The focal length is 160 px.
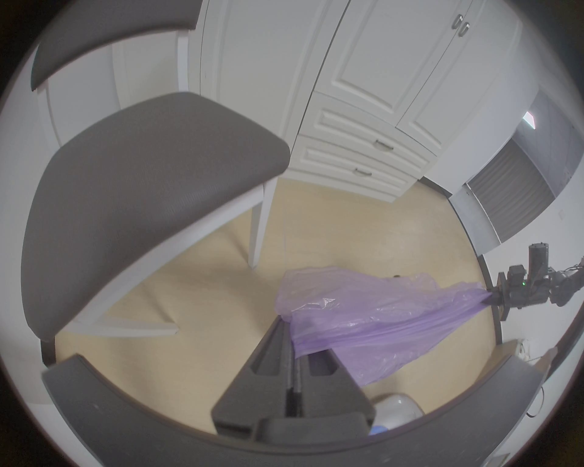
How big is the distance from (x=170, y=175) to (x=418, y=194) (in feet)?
6.059

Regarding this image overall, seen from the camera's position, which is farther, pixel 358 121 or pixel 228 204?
pixel 358 121

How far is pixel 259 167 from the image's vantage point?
0.520 feet

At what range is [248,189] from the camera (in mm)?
163

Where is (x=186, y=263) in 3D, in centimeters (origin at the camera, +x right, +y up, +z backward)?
(-36.0, -10.0, -47.7)

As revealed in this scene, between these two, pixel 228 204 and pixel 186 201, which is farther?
pixel 228 204

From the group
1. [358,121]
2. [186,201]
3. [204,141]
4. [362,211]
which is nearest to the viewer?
[186,201]

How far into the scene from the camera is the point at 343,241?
0.709m

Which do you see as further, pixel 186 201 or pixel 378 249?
pixel 378 249

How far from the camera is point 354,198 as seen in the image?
903 mm

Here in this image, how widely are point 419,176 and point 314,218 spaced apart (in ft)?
2.413

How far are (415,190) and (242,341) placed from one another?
185.1 cm

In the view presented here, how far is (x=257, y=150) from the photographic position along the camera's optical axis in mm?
168

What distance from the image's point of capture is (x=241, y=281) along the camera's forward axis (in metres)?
0.503

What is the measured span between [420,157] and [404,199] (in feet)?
1.804

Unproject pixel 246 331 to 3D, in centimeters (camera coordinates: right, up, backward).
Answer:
(-13.9, -30.0, -42.6)

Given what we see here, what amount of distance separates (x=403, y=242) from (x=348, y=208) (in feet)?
1.349

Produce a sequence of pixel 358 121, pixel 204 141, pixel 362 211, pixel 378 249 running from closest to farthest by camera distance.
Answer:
pixel 204 141, pixel 358 121, pixel 378 249, pixel 362 211

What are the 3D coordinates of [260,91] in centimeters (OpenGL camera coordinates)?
(-10.8, 50.1, -43.2)

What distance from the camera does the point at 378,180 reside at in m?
0.818

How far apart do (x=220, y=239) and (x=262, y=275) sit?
0.677ft

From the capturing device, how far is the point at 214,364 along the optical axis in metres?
0.348

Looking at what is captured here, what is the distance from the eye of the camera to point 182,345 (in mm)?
348
